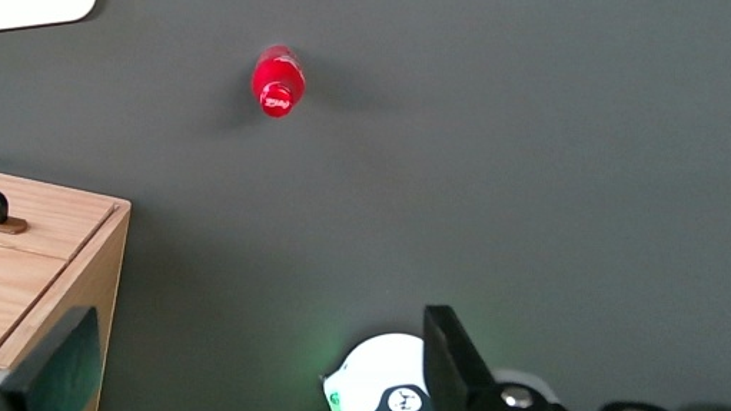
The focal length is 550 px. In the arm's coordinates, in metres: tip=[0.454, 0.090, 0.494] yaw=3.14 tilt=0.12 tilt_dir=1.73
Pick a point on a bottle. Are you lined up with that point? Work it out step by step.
Bottle: at (278, 82)
Where the gripper would land: (272, 92)
Gap right in the image ≈ 0.005 m
Gap up in the image ≈ 0.008 m
Image right, in the arm's axes = (cos(yaw), sin(yaw)) = (cos(3.14), sin(3.14)) = (-1.000, 0.002)
Image up, in the arm's axes = (-sin(yaw), cos(yaw)) = (-0.002, -1.000)
Move = gap right · image right + gap up · image up = 0.005 · (-1.000, 0.002) + 0.008 · (-0.002, -1.000) = (-0.005, -0.008) m
Goal = tip + move = (0.454, 0.090) + (-0.005, -0.008) = (0.449, 0.082) m
Distance to move = √((-0.005)² + (-0.008)²) = 0.009 m
Lined up (within 0.02 m)? 0.009 < 0.02, so yes
